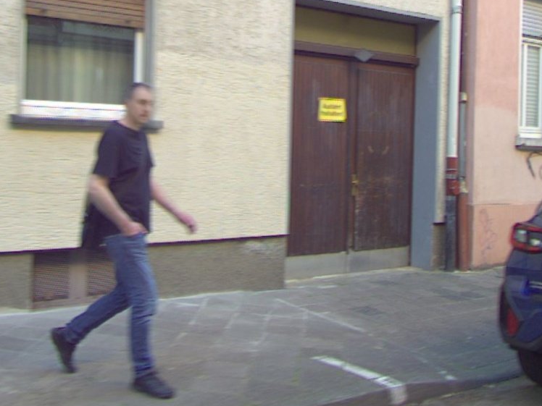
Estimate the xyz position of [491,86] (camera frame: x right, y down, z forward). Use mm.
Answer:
(2741, -1423, 9336)

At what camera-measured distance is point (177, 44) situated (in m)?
6.47

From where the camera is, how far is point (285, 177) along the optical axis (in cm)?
758

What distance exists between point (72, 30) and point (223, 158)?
6.10 feet

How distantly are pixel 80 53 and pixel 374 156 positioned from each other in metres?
3.98

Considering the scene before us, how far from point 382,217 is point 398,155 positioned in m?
0.75

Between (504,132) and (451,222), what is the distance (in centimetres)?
141

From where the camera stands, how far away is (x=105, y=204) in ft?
13.4

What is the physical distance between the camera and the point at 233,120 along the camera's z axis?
6.95 m

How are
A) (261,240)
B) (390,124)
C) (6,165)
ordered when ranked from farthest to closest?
1. (390,124)
2. (261,240)
3. (6,165)

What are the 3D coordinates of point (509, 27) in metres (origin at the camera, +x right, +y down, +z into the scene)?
(3.02, -2.18, 9.49)

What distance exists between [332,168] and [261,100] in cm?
153

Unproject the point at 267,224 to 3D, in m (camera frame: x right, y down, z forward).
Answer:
(-0.06, 0.20, 7.32)

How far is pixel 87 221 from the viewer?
4.09 meters

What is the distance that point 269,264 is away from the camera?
7.48 metres

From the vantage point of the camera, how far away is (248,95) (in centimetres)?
703

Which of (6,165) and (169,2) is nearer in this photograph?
(6,165)

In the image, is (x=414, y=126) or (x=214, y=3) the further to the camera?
(x=414, y=126)

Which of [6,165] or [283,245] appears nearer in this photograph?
[6,165]

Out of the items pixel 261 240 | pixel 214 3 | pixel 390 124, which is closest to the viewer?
pixel 214 3

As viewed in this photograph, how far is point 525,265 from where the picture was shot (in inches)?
186

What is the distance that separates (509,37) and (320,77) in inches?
117

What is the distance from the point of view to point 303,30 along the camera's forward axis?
25.9ft
